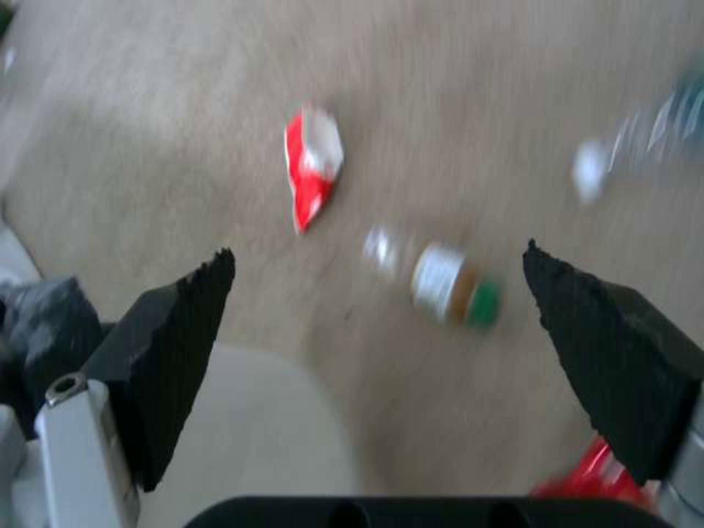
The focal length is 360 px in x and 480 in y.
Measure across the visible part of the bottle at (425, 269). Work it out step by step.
True span ≈ 18.7 cm
Opposite edges: (369, 233), (496, 316)
Apparent span = sqrt((496 - 369)^2 + (316 - 233)^2) = 152 px
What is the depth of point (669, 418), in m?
0.07
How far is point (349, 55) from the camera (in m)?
0.59
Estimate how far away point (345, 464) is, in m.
0.46
